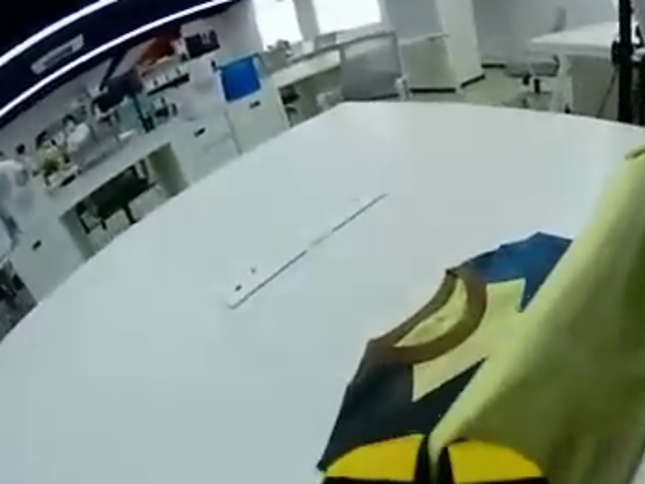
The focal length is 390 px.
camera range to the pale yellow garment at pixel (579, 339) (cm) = 14.8
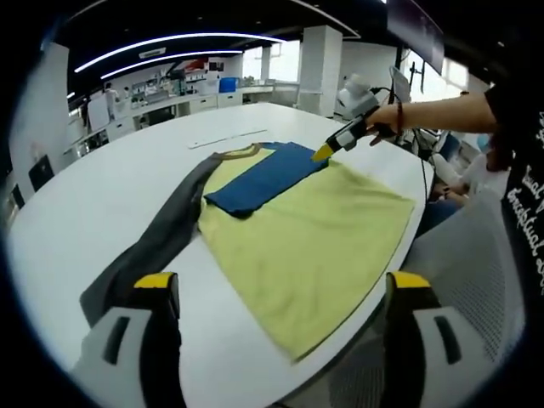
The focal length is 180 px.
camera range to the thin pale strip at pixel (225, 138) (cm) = 55.2
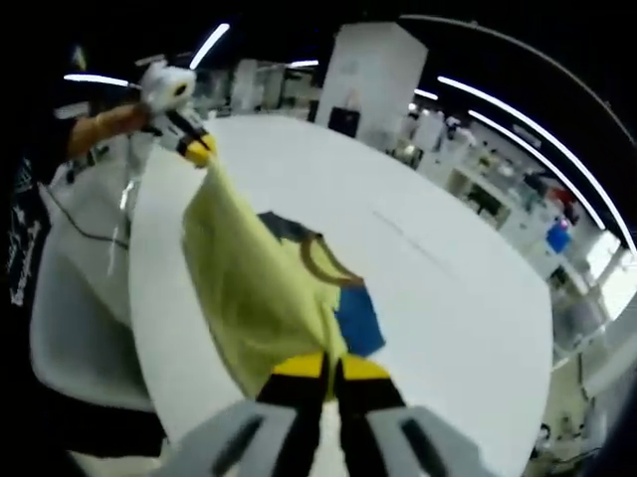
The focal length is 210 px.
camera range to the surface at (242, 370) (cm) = 18.9
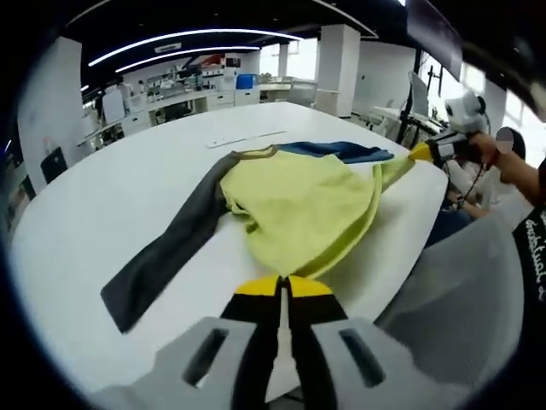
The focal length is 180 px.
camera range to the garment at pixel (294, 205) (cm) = 29.8
